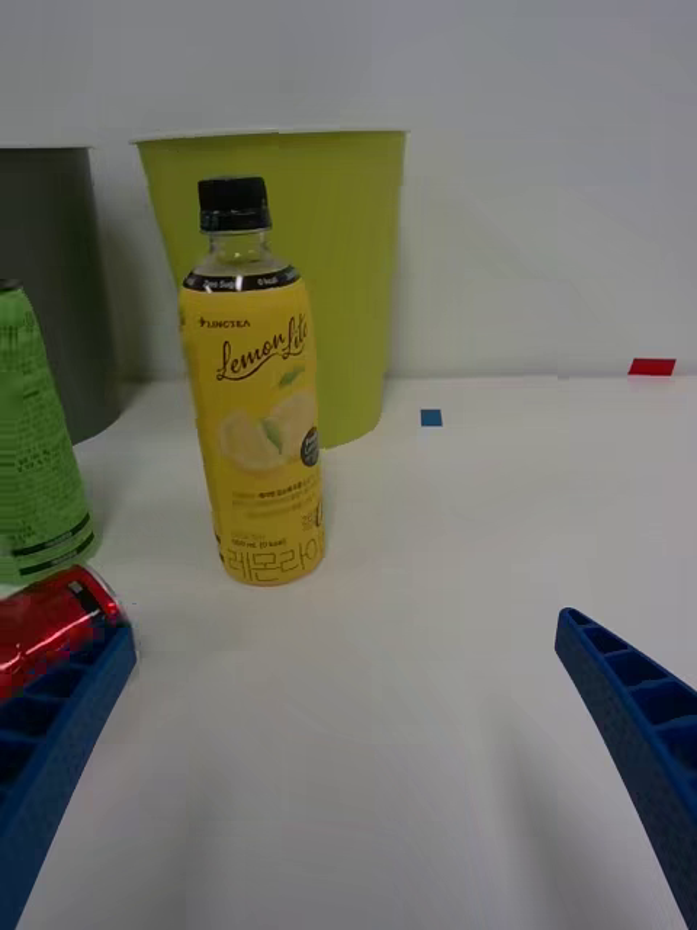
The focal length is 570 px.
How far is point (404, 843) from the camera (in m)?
0.20
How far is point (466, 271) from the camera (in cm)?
55.5
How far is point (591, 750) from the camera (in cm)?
22.9
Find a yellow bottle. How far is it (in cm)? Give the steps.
Pixel: (260, 414)
Edges: (221, 176), (289, 581)
Size in the image = sqrt((289 - 221)**2 + (581 - 176)**2) = 411 px
Physical size ~ 20.6 cm
Distance = focal length * physical size / size in the image = 570 * 20.6 / 411 = 28.6 cm
